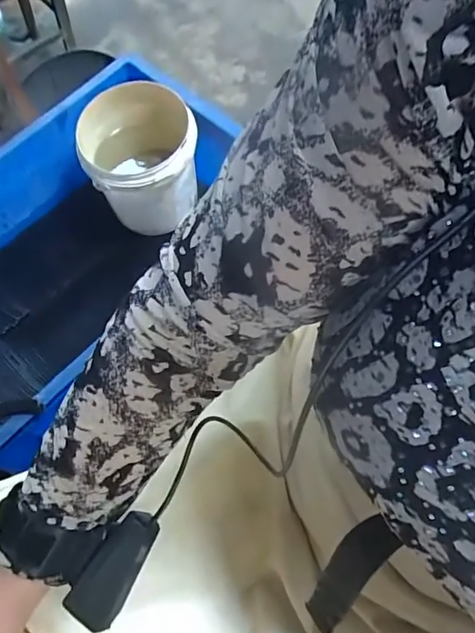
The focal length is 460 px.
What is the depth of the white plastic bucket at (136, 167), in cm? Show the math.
Edge pixels: (138, 80), (138, 234)
Physical size ≈ 22.7 cm
Apparent size = 234 − 80 = 154 px
Depth = focal length × physical size / apparent size = 460 × 22.7 / 154 = 67.8 cm
